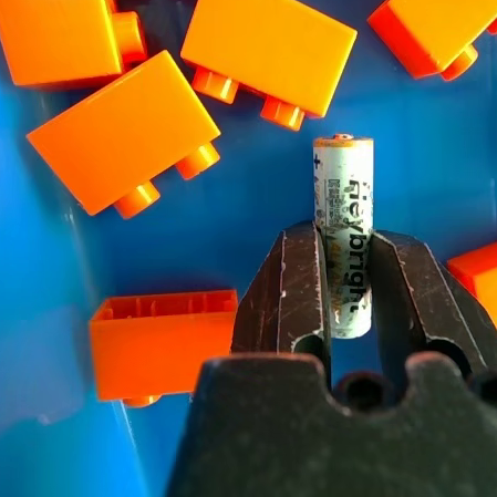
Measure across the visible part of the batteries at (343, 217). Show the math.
True span ≈ 5.0 cm
Opposite edges: (343, 135), (343, 339)
Span in the image = 339 - 135 = 204 px
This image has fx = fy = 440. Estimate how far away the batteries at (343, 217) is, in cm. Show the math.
Distance = focal length × true span / span in the image = 440 × 5.0 / 204 = 10.8 cm
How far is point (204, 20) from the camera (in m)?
0.093
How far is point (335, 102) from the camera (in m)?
0.117
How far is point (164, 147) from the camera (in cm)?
9.6
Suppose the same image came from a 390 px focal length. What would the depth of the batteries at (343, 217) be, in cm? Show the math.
Distance = focal length × true span / span in the image = 390 × 5.0 / 204 = 9.6 cm
